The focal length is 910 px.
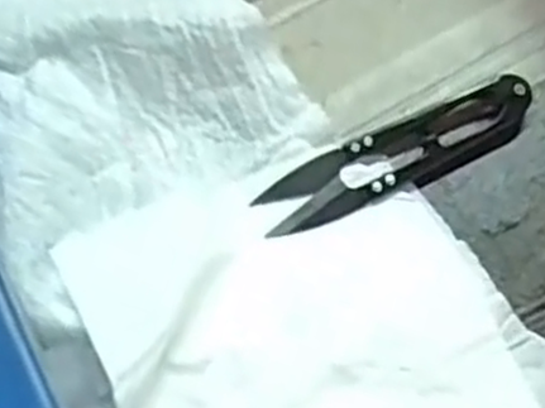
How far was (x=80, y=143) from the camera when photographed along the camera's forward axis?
327mm

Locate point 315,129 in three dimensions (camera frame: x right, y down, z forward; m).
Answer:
(0.016, -0.027, 0.330)

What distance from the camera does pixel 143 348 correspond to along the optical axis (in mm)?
271

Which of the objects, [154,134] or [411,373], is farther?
[154,134]

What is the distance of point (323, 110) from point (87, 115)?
0.082 m

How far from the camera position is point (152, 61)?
0.331 metres

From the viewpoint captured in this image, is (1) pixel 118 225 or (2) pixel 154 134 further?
(2) pixel 154 134

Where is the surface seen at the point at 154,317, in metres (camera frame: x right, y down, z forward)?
(-0.035, 0.034, 0.278)

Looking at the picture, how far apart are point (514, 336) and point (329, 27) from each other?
0.136 m

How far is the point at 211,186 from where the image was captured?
1.033 feet

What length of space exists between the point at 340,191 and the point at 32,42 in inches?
4.63

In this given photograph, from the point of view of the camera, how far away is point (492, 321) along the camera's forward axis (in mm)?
293

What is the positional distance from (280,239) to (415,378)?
6.7cm

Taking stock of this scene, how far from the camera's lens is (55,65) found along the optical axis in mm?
332

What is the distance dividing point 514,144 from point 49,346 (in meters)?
0.173

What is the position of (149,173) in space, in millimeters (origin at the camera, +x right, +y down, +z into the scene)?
(-42, -10, 328)

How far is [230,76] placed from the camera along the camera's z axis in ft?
1.089

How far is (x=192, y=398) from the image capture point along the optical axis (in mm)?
288

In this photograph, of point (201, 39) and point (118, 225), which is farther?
point (201, 39)

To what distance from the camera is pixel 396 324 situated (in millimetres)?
296
